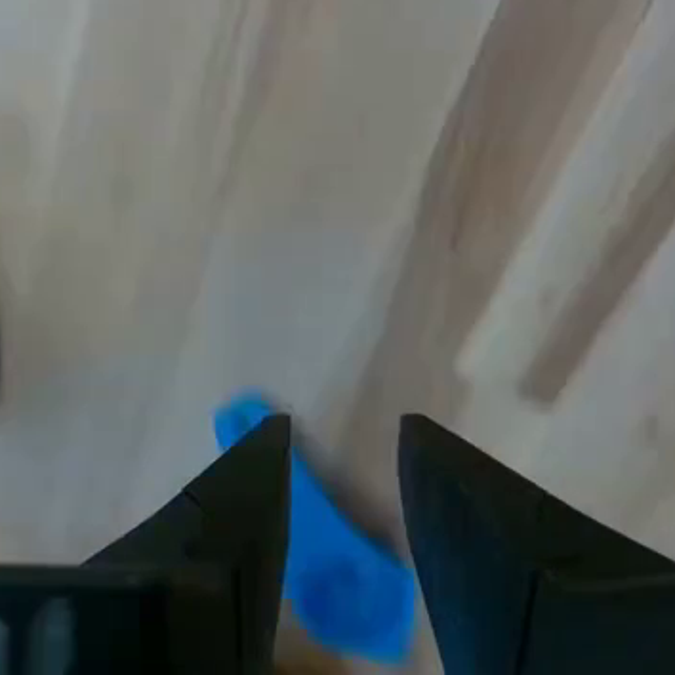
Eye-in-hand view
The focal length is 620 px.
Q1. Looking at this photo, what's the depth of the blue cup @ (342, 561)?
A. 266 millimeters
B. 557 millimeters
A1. A

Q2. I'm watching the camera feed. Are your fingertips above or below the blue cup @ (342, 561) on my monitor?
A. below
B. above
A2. B

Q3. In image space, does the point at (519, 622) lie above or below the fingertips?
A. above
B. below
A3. B

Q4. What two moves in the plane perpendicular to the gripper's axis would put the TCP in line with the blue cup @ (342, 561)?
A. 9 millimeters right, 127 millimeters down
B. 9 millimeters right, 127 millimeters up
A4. A

